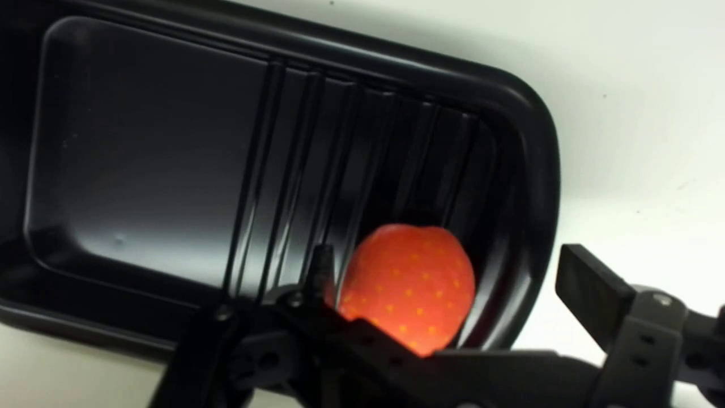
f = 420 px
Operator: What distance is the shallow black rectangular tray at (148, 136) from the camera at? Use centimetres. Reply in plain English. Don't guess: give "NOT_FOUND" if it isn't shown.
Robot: 19.0 cm.
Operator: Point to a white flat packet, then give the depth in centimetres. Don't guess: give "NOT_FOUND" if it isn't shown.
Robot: NOT_FOUND
